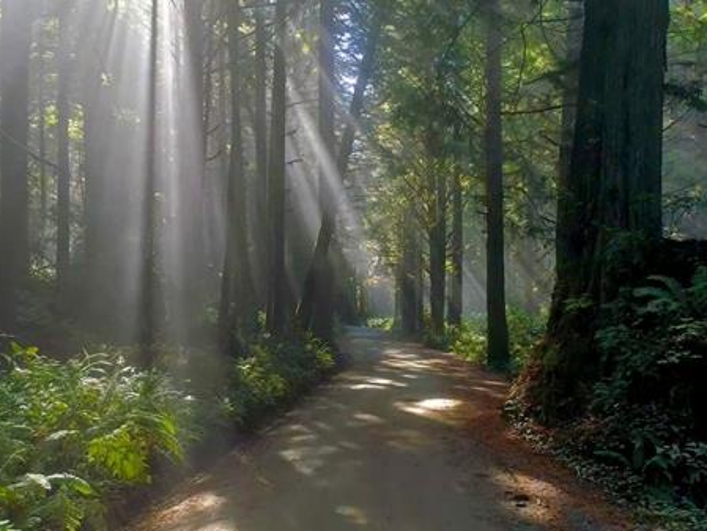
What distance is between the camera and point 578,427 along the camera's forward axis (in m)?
8.00

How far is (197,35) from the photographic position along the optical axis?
13.5m

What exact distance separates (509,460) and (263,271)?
22.6 metres

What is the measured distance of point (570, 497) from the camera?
6387mm

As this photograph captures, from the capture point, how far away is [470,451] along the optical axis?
27.2 ft

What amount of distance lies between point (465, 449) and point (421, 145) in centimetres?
2195

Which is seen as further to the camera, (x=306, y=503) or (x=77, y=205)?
(x=77, y=205)

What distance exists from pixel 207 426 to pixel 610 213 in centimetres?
556

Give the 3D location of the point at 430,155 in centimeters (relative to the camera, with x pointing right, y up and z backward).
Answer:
(271, 387, -2625)

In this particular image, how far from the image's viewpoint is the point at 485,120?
1964 cm

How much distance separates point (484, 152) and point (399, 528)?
15836mm

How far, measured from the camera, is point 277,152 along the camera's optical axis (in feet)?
62.0

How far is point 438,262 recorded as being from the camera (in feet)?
104

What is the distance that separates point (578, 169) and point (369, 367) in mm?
10760

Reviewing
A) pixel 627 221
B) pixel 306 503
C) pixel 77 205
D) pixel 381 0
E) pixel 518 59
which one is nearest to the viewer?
pixel 306 503

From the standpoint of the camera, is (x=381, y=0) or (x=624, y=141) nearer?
(x=624, y=141)

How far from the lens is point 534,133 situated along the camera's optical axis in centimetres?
2093

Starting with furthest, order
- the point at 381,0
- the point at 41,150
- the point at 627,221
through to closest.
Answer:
1. the point at 41,150
2. the point at 381,0
3. the point at 627,221

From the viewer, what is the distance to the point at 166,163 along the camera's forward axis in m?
21.3

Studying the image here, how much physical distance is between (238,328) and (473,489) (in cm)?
878

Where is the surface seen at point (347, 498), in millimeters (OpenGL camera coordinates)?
(-55, -2026, -6477)

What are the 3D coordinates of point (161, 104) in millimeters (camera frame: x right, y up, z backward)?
(-5854, 4894, -22567)

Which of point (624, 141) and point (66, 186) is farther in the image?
point (66, 186)
